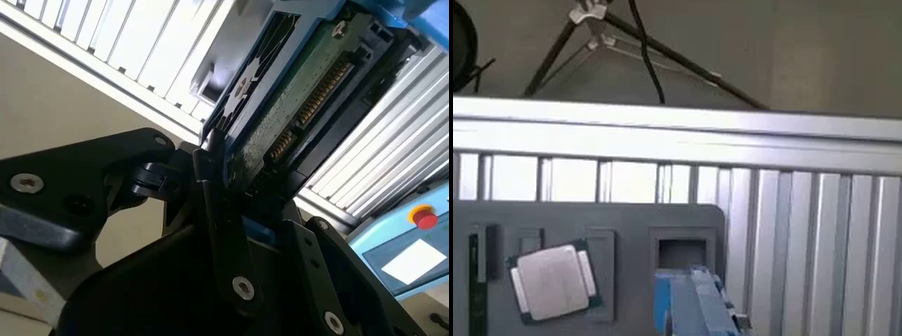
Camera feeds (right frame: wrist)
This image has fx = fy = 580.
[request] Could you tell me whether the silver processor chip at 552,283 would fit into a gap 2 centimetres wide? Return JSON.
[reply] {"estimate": false}
